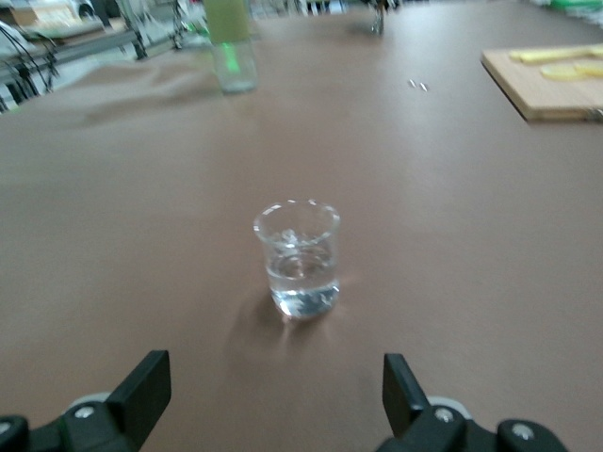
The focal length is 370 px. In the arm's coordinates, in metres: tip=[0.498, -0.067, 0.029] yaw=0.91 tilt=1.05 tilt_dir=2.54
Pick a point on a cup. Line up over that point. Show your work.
Cup: pixel (302, 259)
Going straight down, the gripper lands at: (290, 402)
Gap right in the image ≈ 0.011 m
Gap up in the image ≈ 0.066 m
Image right, in the arm's axes = (cos(yaw), sin(yaw)) = (cos(0.91), sin(0.91)) = (0.614, 0.790)
Image up, in the arm's axes = (-sin(yaw), cos(yaw)) = (-0.790, 0.614)
Move = gap right × image right + gap up × image up = 0.011 × (0.614, 0.790) + 0.066 × (-0.790, 0.614) = (-0.045, 0.049) m
New position = tip + move = (0.498, -0.067) + (-0.045, 0.049) = (0.453, -0.018) m
Length of the move = √((-0.045)² + 0.049²) = 0.067 m
Already lined up (within 0.02 m)? 0.067 ≥ 0.02, so no
